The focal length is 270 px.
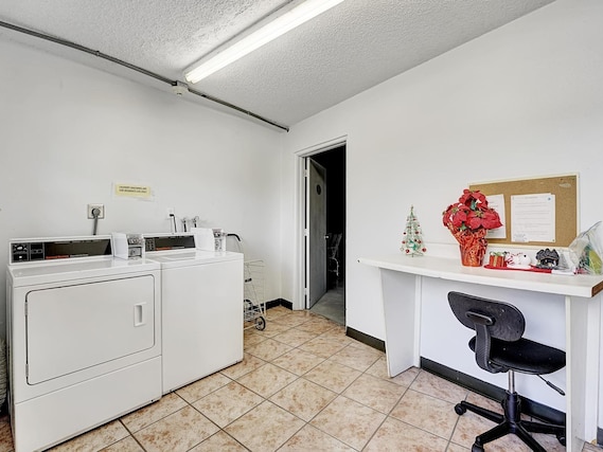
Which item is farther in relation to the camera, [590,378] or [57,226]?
[57,226]

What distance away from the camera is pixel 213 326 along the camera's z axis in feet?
7.43

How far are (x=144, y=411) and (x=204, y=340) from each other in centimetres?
55

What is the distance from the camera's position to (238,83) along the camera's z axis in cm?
266

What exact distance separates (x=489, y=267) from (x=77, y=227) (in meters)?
3.23

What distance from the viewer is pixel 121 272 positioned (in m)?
1.80

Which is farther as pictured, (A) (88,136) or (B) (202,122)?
(B) (202,122)

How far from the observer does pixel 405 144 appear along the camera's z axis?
7.85ft

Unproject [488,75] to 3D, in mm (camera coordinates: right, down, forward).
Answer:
(1370, -1102, 1890)

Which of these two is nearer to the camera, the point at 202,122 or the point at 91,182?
the point at 91,182

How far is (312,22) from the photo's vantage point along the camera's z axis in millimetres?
1845

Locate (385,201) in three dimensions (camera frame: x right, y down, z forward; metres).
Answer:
(0.82, -0.24, 2.56)

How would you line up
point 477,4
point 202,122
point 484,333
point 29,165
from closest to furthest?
1. point 484,333
2. point 477,4
3. point 29,165
4. point 202,122

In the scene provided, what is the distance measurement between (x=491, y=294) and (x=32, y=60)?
3895mm

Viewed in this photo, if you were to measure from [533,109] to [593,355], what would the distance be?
1.52m

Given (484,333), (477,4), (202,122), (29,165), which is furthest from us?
(202,122)

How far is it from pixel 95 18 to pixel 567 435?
3.65m

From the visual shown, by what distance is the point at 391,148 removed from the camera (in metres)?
2.51

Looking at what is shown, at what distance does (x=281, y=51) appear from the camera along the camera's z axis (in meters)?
2.15

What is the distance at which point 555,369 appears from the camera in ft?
4.14

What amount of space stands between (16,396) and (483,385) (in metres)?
2.92

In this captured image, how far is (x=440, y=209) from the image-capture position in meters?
2.14

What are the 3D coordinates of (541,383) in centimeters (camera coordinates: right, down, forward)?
(155, 102, 166)
